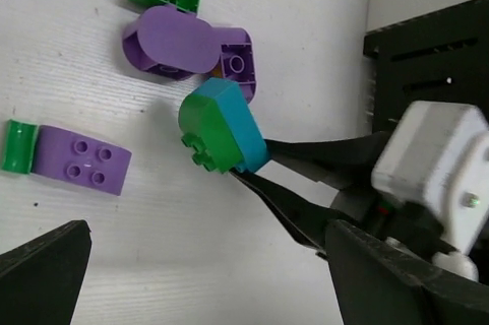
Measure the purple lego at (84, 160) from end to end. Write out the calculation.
True size: about 5.8 cm
Opposite edges: (36, 148), (126, 171)
Size in the image = sqrt((126 - 36)^2 + (171 - 148)^2) = 93 px
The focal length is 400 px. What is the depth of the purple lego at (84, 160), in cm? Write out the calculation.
Depth = focal length * true size / size in the image = 400 * 5.8 / 93 = 24.9 cm
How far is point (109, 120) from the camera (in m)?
0.278
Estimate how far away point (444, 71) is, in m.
0.345
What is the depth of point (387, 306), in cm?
9.5
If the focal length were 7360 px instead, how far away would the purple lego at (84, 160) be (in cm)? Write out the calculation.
Depth = focal length * true size / size in the image = 7360 * 5.8 / 93 = 459.0 cm
